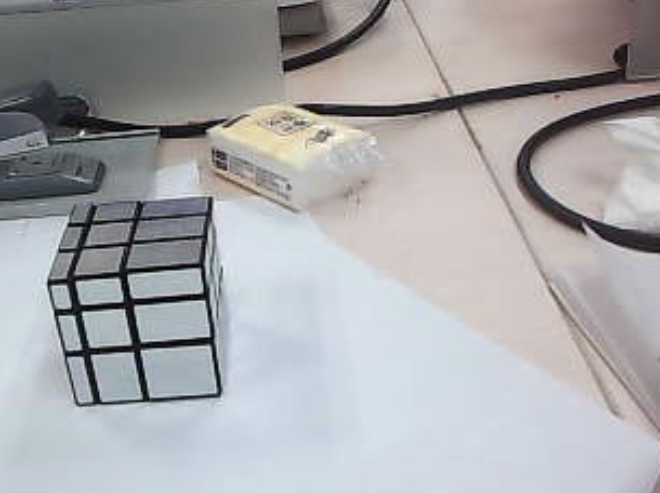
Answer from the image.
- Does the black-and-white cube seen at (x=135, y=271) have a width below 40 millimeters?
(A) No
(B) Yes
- A
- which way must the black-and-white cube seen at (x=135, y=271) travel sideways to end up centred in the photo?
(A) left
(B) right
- B
